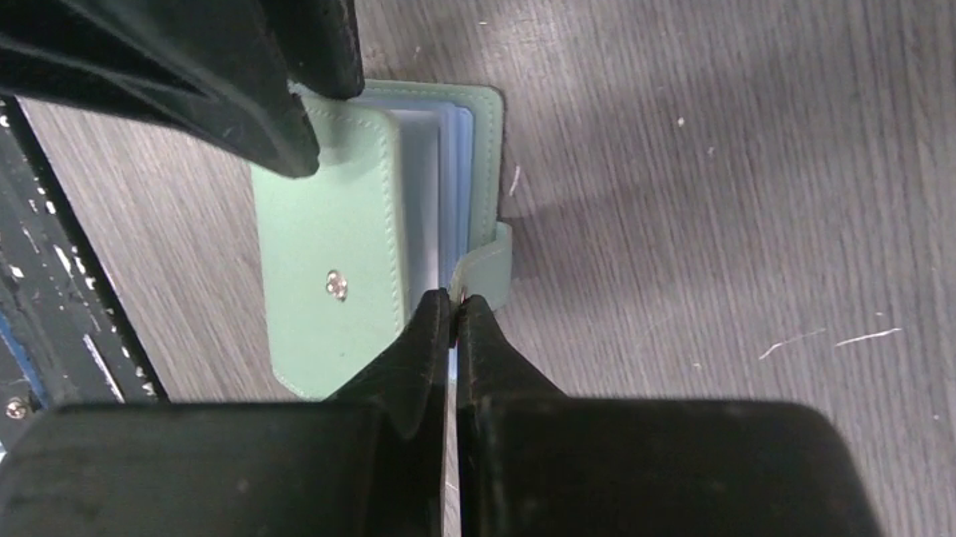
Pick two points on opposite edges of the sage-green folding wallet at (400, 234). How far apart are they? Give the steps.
Real size ≈ 7.6 cm
Opposite edges: (259, 244), (509, 228)
Size in the image = √((509 - 259)² + (244 - 228)²) = 251 px
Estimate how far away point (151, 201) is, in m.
0.22
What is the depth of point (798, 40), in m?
0.15
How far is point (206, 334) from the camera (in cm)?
23.3
